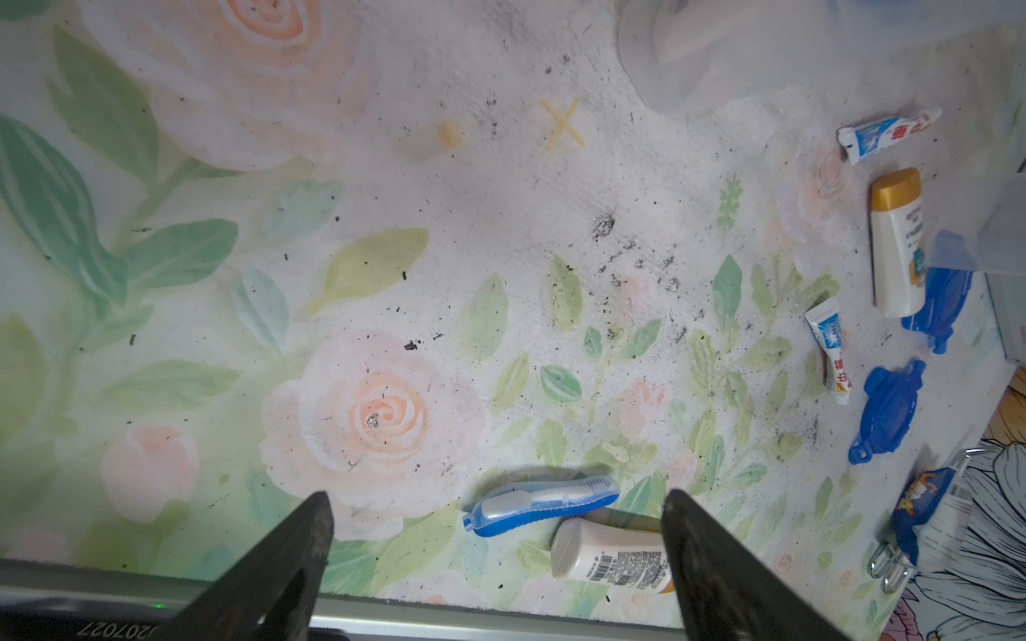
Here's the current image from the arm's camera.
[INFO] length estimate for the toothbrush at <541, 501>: 105 millimetres
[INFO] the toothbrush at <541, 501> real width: 23 millimetres
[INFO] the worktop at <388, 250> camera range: 175 millimetres
